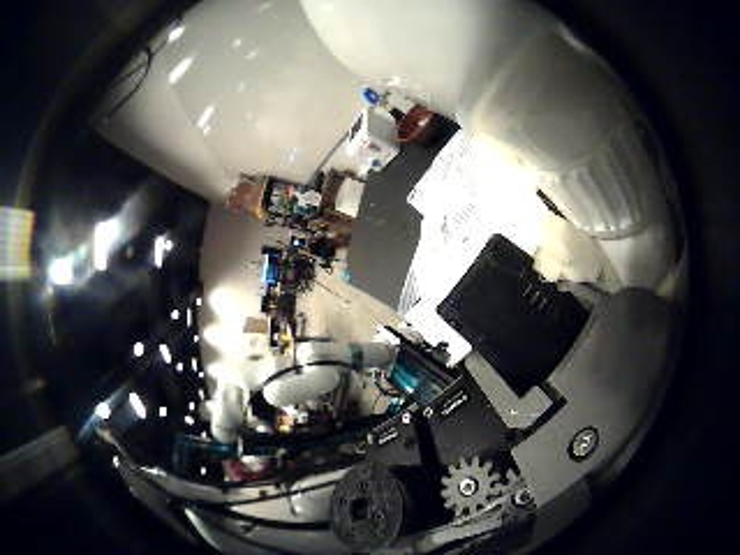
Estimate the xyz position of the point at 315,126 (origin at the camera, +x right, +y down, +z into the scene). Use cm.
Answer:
(-35.8, -100.1, 93.4)

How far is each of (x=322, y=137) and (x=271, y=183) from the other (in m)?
1.411

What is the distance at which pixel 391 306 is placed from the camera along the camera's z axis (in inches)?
21.88

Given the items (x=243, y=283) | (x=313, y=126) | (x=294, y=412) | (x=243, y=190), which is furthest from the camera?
(x=243, y=283)

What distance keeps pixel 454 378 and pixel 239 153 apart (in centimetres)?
240.5

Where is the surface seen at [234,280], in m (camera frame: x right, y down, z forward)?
(-4.323, 0.260, 4.798)

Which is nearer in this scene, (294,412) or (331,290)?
(294,412)

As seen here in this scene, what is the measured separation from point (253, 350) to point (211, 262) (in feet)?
10.648

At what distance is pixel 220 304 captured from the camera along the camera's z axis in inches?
181.22

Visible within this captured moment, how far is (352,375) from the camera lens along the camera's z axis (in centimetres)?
206.6

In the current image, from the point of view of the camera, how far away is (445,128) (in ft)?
1.494

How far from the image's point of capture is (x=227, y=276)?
15.397 ft

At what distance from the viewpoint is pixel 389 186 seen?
0.690 metres

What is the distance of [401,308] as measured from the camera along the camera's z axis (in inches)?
15.95

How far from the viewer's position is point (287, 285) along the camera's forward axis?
4657mm

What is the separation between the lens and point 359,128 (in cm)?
62.0

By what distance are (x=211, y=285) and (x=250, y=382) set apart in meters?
6.333

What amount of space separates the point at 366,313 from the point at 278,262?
3.619 m

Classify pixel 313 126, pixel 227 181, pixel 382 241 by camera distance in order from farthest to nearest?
pixel 227 181, pixel 313 126, pixel 382 241

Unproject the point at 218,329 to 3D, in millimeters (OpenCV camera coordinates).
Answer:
(-5022, 1901, 4539)

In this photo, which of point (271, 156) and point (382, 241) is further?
point (271, 156)

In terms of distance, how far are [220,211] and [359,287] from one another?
6378 mm

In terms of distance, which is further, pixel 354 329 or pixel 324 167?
pixel 354 329
